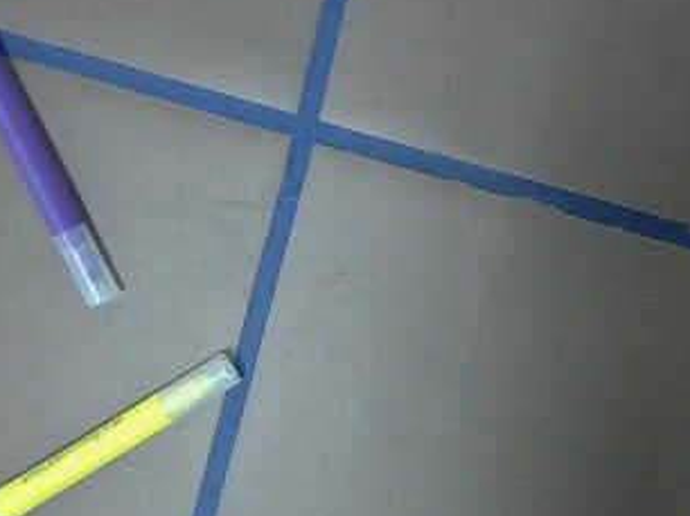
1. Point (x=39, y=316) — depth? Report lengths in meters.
0.488 m.
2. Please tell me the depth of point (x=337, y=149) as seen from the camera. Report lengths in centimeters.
46.5 cm.
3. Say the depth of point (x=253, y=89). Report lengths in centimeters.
46.5 cm.
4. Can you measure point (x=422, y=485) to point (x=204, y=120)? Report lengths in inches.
7.6 in.
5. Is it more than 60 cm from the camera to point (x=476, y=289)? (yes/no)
No.
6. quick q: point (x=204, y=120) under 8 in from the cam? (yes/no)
No.
